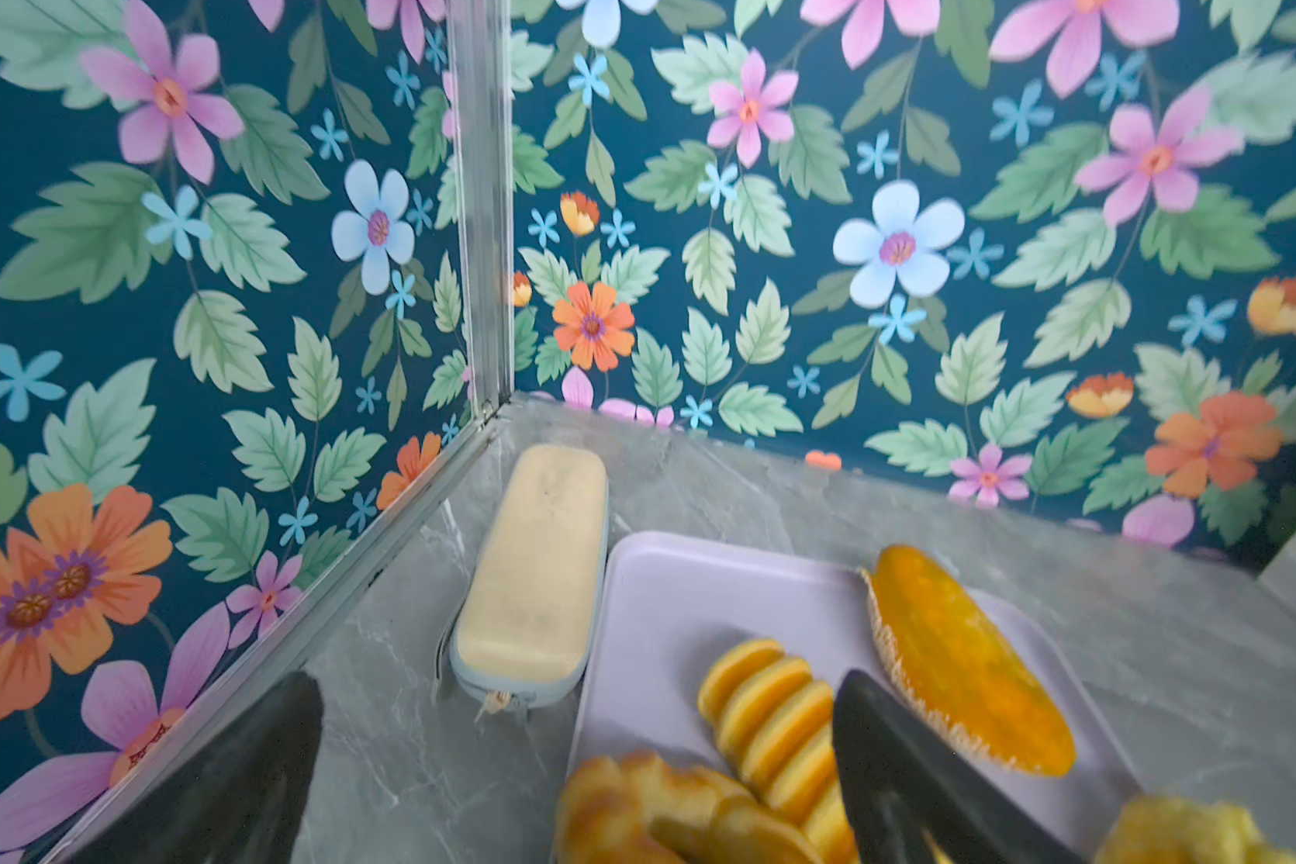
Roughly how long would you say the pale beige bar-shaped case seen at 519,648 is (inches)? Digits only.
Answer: 6.5
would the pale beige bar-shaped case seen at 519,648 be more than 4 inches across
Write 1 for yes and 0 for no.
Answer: 0
